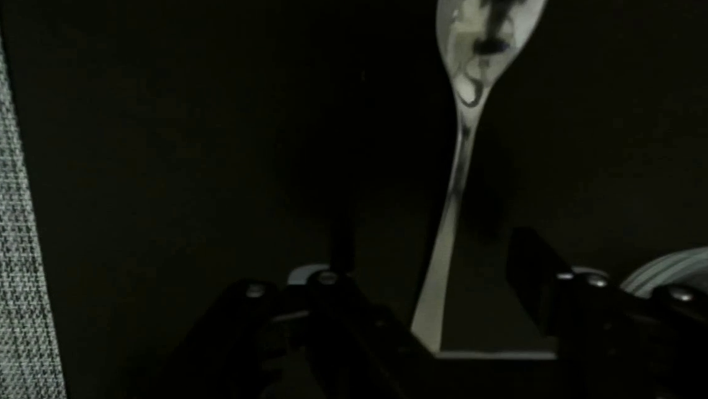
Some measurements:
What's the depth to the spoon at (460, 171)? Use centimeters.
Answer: 16.6 centimeters
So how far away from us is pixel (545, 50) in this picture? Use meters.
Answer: 0.155 meters
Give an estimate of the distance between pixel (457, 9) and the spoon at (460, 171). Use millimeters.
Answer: 55 millimeters
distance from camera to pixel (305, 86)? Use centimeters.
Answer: 15.7 centimeters
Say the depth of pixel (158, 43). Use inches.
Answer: 5.9 inches
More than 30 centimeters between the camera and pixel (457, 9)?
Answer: No
